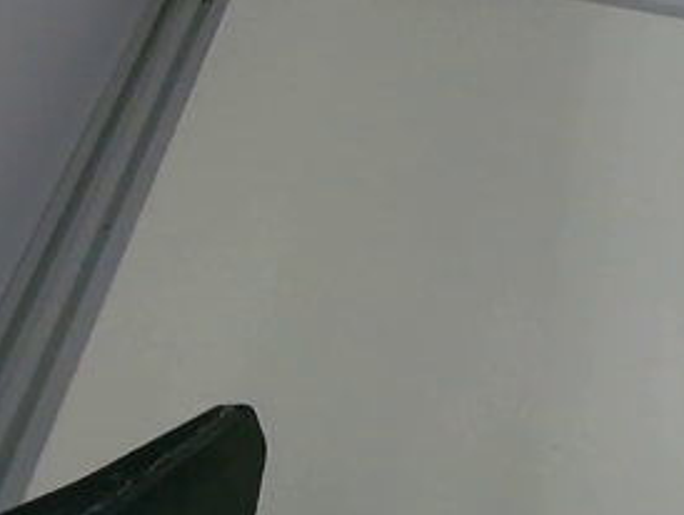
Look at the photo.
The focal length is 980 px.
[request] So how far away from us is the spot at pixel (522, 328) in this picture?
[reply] 58.3cm
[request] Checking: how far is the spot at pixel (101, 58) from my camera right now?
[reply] 72.7cm
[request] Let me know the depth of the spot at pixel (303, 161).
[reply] 66.8cm
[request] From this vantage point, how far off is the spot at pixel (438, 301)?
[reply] 59.7cm
